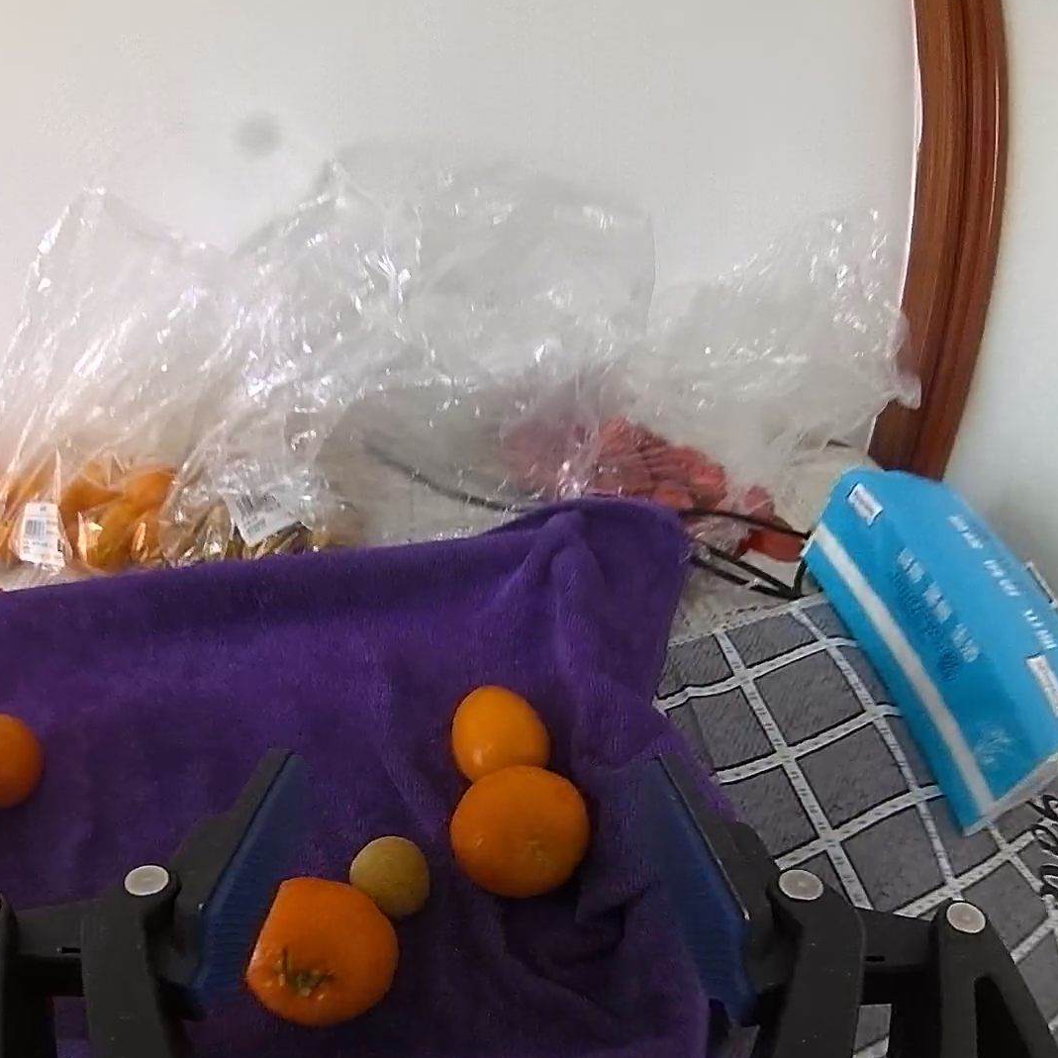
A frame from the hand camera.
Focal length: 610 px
**Question:** Which way across the photo must the big orange at <520, 830> be dragged so that it reaches the blue tissue pack? Answer right or left.
**Answer:** right

**Question:** To end up at the blue tissue pack, should the purple towel at <558, 1009> be nudged left or right?
**Answer:** right

**Question:** Looking at the gripper camera image, is the big orange at <520, 830> narrower than 2 cm?
**Answer:** No.

**Question:** With respect to the big orange at <520, 830>, does the blue tissue pack appear down or up in the frame?
**Answer:** up

**Question:** When the blue tissue pack is moved to the purple towel at <558, 1009>, is the motion up or down in the image?
**Answer:** down

